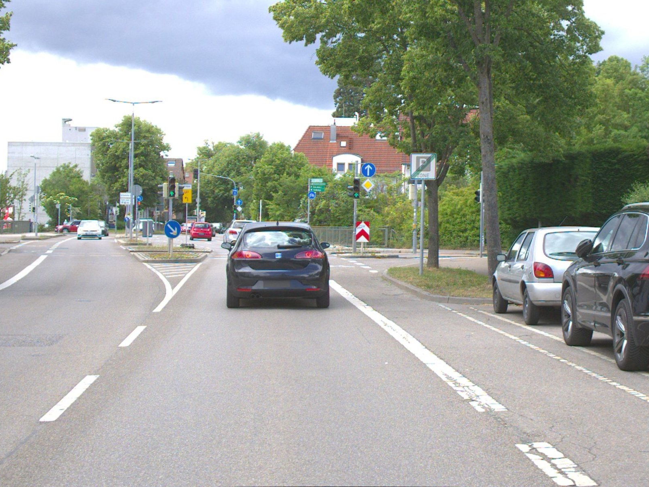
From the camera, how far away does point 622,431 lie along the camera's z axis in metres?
10.0

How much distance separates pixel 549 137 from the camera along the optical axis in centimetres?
3233

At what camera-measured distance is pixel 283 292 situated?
22.3 meters

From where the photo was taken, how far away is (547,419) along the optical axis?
35.0 feet

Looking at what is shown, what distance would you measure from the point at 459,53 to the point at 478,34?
493mm

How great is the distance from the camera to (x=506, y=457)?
9.00m

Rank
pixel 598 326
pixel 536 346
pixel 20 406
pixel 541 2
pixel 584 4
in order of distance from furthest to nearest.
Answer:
1. pixel 541 2
2. pixel 584 4
3. pixel 536 346
4. pixel 598 326
5. pixel 20 406

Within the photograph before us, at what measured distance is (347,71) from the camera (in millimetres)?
31979

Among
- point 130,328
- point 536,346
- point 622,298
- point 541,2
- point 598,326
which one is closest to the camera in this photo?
point 622,298

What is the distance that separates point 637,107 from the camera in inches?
2511

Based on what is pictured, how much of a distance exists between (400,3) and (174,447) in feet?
59.0

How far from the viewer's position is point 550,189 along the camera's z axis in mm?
36113

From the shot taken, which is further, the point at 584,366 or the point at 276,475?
the point at 584,366

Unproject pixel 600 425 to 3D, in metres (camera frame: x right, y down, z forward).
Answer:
(2.05, 1.35, 10.35)

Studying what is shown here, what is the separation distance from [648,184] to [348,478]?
2477 cm

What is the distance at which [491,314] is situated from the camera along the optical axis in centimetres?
2225

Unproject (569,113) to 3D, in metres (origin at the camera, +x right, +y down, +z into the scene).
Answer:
(4.71, -2.49, 26.69)

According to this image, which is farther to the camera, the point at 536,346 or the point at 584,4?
the point at 584,4

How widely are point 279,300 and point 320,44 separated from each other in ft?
36.2

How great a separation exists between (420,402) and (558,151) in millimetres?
21798

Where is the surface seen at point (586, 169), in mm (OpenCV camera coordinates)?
(6230, -1735, 33020)

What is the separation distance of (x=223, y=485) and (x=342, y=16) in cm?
2442

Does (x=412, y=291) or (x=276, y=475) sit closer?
(x=276, y=475)
